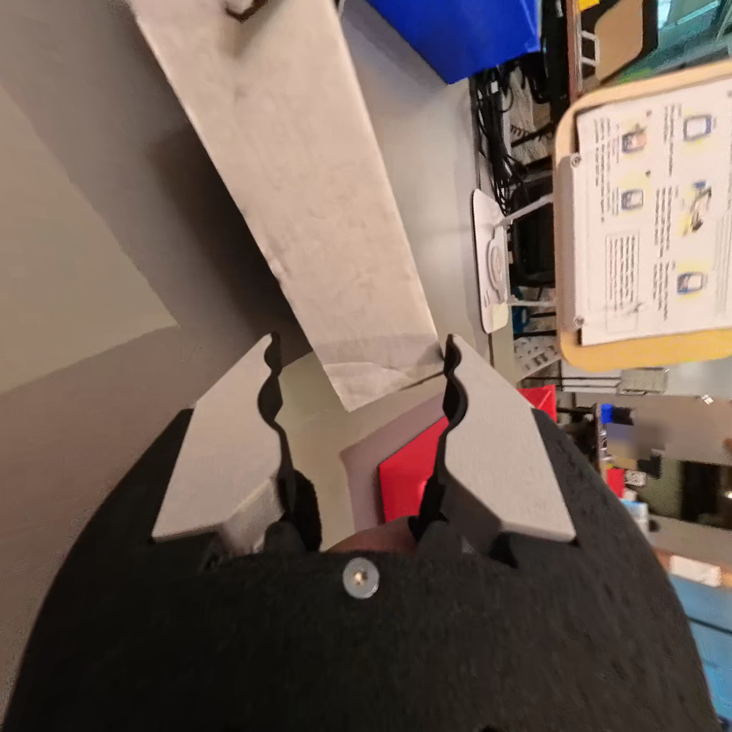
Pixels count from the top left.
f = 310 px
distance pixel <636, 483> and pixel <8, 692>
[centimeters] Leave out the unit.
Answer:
603.5
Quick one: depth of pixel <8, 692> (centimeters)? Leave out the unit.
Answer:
10.2
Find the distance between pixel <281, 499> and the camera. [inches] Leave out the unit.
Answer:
2.8
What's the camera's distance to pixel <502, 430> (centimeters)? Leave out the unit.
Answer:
8.2
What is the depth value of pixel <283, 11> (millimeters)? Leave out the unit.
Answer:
88
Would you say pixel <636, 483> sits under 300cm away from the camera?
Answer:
no
